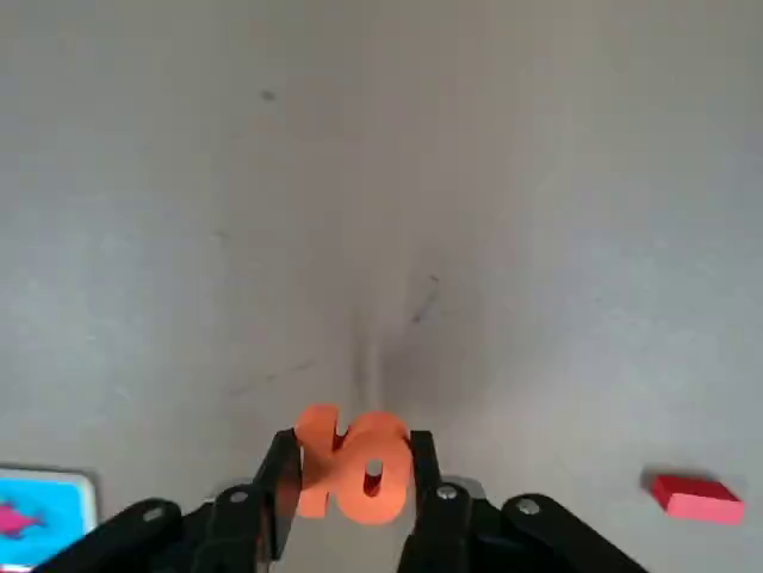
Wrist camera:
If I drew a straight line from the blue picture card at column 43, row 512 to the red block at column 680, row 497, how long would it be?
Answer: 28.4 cm
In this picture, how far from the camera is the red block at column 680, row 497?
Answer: 19.4 cm
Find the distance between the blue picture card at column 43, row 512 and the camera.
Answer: 21.2 cm
